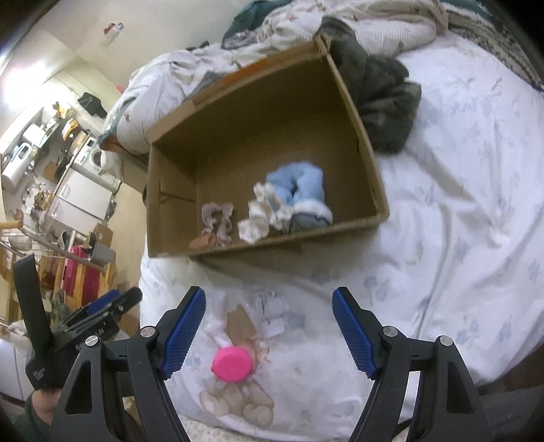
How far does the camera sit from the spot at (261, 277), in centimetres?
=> I'd estimate 25.8 cm.
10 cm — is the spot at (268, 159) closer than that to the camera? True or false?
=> False.
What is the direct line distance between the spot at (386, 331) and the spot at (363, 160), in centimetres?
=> Close to 17.6 cm.
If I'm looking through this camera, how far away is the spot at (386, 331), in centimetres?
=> Its depth is about 7.2 cm.
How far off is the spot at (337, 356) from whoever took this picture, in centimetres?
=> About 18.6 cm.
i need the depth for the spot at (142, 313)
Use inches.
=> 13.5 in or so.
